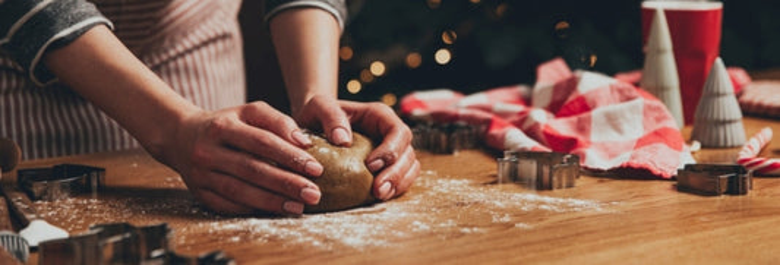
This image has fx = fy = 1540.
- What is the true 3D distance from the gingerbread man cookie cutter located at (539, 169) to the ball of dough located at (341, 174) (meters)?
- Approximately 0.235m.
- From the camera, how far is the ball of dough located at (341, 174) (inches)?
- Approximately 64.3in.
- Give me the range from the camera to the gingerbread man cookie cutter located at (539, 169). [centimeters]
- Approximately 172.0cm.
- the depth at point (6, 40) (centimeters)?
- Approximately 179.9cm.
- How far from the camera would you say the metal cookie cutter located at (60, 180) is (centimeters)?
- Approximately 169.1cm.
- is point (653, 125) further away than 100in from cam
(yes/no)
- No.
